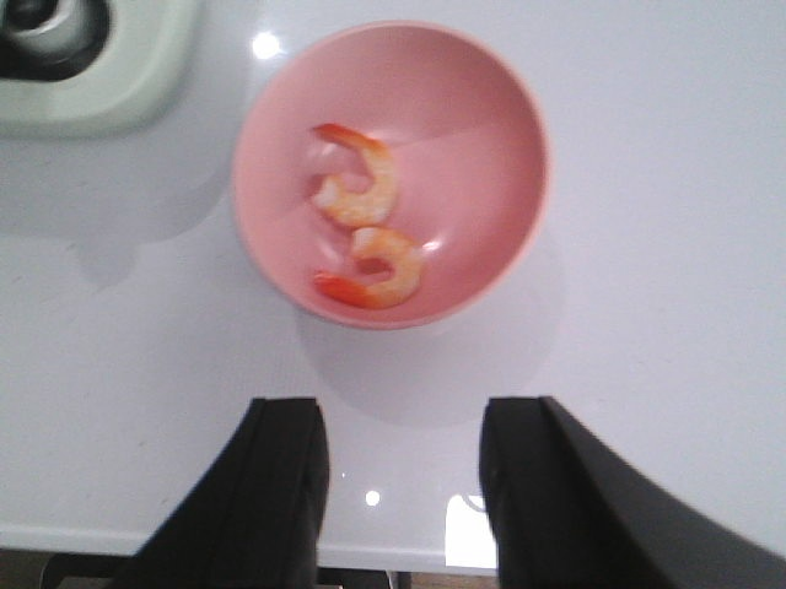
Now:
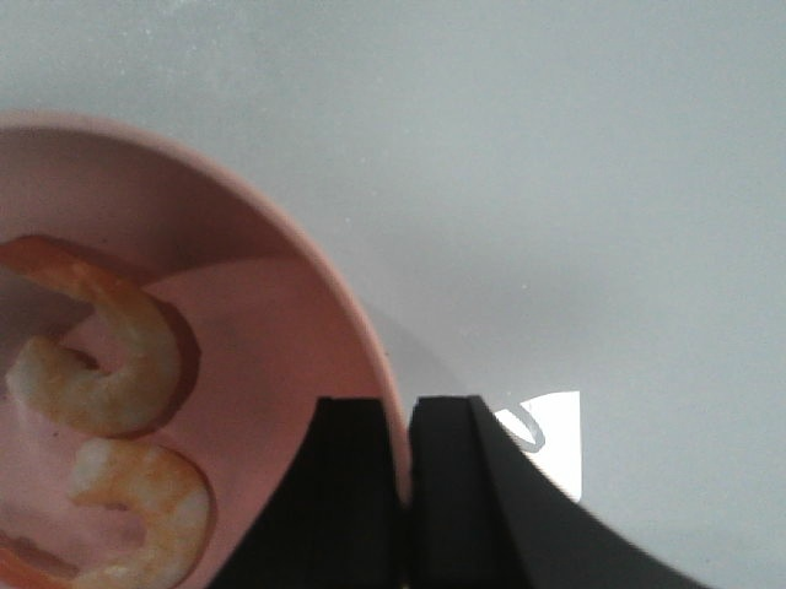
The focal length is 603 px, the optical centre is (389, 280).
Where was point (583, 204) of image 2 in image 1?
[622, 112]
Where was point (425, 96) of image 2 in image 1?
[544, 50]
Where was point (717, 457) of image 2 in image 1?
[687, 256]
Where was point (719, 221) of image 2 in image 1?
[694, 131]
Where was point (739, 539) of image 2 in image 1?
[699, 306]
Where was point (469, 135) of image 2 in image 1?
[565, 71]
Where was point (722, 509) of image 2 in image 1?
[689, 286]
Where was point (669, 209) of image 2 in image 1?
[668, 121]
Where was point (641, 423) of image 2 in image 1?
[645, 231]
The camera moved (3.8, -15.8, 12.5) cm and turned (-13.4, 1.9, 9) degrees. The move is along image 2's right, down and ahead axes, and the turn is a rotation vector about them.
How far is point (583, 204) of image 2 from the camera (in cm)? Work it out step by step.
Match in image 1: (622, 112)
Lens distortion: small
With the camera's turn undone = (622, 112) rotated by (13.4, -1.9, -9) degrees = (579, -88)
Shift in y = -88 - 204 = -292 px
Pixels from centre = -88 - 280 = -368 px
Depth = (focal length * move down - pixels from centre * move ahead) / shift = (603 * (-15.8) - (-368) * 12.5) / (-292) = (-9527.4 - (-4600)) / (-292) = -4927.4 / (-292) = 16.9 cm
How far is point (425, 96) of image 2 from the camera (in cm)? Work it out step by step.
Match in image 1: (544, 50)
Lens distortion: small
With the camera's turn undone = (544, 50) rotated by (13.4, -1.9, -9) degrees = (488, -152)
Shift in y = -152 - 96 = -248 px
Pixels from centre = -152 - 280 = -432 px
Depth = (focal length * move down - pixels from centre * move ahead) / shift = (603 * (-15.8) - (-432) * 12.5) / (-248) = (-9527.4 - (-5400)) / (-248) = -4127.4 / (-248) = 16.6 cm
